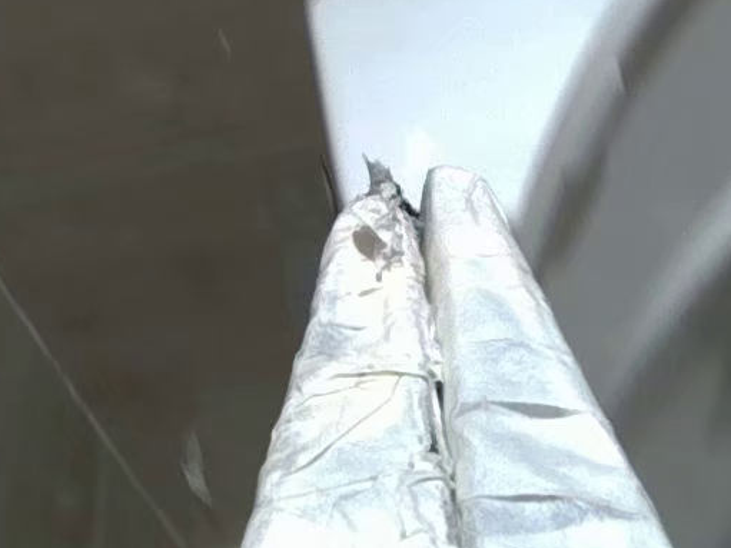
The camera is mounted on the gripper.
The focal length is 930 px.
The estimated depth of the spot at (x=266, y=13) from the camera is five hundred fifteen millimetres.
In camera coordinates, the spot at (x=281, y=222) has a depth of six hundred twenty-eight millimetres.
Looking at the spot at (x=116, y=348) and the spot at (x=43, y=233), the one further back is the spot at (x=116, y=348).
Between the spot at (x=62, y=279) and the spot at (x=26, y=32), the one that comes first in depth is the spot at (x=26, y=32).
